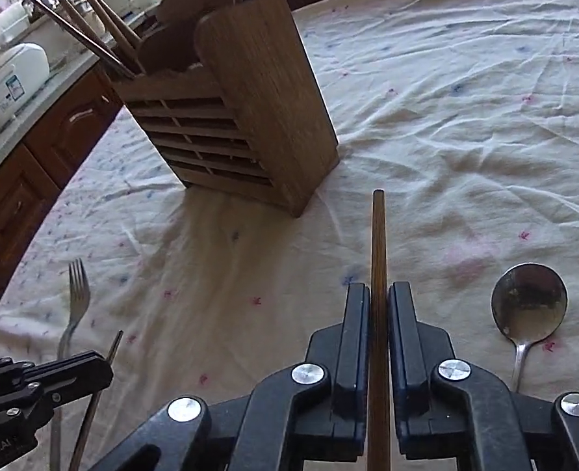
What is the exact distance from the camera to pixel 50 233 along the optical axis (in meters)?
0.447

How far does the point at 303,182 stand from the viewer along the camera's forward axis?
268mm

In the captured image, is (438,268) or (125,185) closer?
(438,268)

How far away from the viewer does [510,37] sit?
0.300 meters

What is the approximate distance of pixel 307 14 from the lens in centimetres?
49.2

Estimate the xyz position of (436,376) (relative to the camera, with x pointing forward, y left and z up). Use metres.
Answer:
(0.079, -0.030, -0.031)

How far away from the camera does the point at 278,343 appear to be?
0.700 ft

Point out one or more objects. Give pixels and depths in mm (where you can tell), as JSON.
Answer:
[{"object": "steel spoon", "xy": [529, 304], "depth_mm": 150}, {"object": "brown wooden chopstick", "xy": [378, 239]}]

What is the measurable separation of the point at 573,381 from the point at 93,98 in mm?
1403

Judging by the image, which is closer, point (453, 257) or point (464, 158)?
point (453, 257)

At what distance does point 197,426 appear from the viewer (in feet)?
0.233

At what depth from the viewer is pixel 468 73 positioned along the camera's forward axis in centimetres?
28.9

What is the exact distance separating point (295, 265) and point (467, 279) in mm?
102

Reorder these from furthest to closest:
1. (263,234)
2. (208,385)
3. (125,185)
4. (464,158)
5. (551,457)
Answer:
(125,185) > (263,234) > (464,158) > (208,385) > (551,457)

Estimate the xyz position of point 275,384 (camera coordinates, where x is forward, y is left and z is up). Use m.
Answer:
(0.082, 0.004, -0.032)

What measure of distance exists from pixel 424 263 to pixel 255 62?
0.475ft

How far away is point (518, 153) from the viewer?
216 millimetres

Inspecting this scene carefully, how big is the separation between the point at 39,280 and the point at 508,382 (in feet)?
1.456
